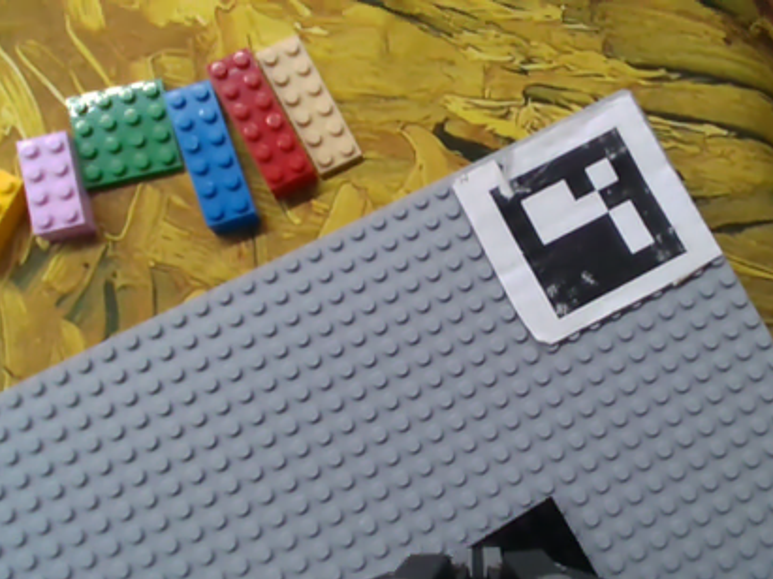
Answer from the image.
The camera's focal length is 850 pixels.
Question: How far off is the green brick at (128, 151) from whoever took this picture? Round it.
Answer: 28 centimetres

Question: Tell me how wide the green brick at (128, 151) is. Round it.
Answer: 3 centimetres

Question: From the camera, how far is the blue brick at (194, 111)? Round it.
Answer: 28 centimetres

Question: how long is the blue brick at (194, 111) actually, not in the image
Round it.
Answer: 5 centimetres

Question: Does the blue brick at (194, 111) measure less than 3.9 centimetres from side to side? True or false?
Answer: true

